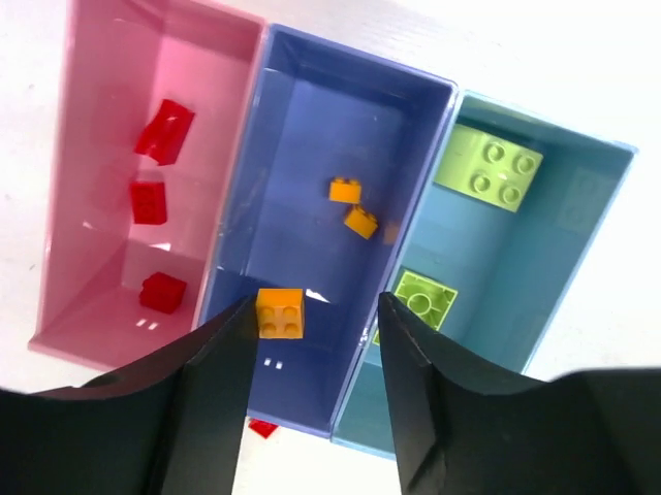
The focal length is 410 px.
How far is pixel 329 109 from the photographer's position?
22.0 centimetres

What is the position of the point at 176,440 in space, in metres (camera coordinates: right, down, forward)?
(-0.027, 0.033, 0.071)

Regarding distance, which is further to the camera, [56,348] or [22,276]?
[22,276]

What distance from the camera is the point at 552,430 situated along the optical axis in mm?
36

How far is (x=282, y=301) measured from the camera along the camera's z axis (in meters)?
0.145

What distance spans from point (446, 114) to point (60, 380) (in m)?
0.300

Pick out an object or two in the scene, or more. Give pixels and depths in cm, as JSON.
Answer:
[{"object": "orange lego", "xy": [278, 312], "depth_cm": 14.4}]

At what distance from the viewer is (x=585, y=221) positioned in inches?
6.70

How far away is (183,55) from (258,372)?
6.88 inches

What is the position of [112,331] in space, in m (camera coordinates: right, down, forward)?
(-0.116, 0.043, 0.212)

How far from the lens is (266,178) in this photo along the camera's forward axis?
0.224 meters

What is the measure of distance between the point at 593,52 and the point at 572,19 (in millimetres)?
20

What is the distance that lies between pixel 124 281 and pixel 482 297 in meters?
0.220

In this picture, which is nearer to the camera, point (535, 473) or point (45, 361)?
point (535, 473)

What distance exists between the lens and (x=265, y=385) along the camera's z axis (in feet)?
0.690

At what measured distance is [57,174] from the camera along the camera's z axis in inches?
6.63

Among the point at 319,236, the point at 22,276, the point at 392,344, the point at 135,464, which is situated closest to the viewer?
the point at 135,464

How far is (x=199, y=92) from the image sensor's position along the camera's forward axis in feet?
0.727
